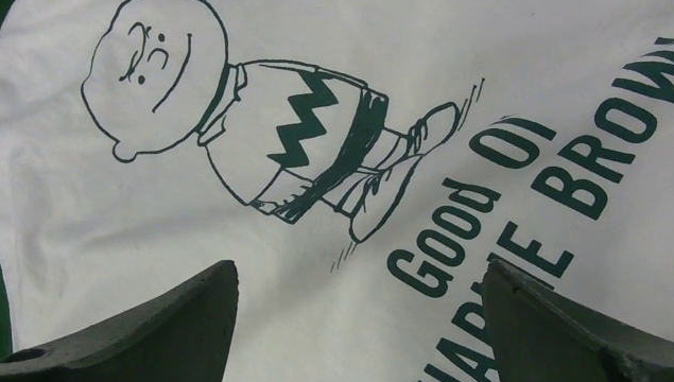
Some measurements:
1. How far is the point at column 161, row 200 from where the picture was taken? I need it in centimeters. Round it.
26 centimeters
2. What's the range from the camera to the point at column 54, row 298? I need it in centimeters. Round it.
26 centimeters
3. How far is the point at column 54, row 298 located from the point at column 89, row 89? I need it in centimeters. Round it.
12 centimeters
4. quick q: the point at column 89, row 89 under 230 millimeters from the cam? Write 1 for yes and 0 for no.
0
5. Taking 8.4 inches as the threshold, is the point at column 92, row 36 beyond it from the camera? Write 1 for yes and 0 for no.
1
